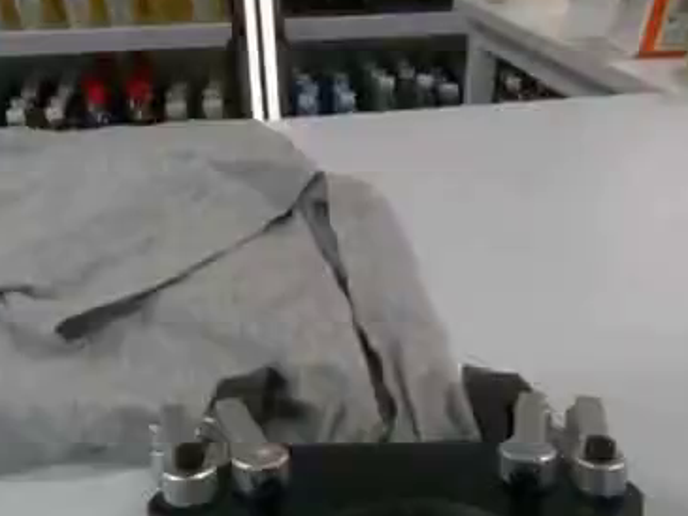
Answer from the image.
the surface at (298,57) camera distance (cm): 123
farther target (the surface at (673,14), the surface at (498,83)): surface at (498,83)
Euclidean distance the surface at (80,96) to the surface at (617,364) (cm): 120
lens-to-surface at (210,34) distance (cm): 112
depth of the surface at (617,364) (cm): 21
